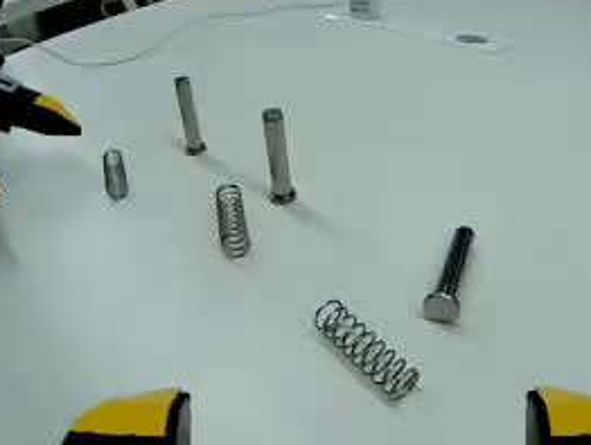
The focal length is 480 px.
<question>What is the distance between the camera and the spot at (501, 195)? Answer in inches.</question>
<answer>roughly 10.6 inches</answer>
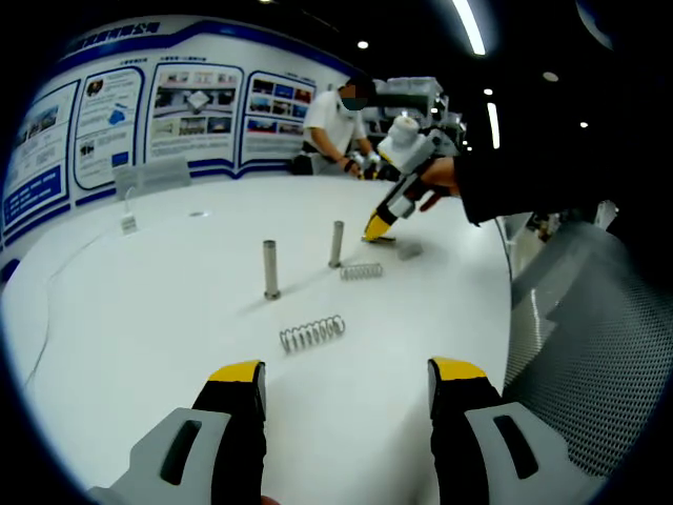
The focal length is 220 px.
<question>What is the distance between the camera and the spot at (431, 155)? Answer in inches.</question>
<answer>roughly 11.2 inches</answer>
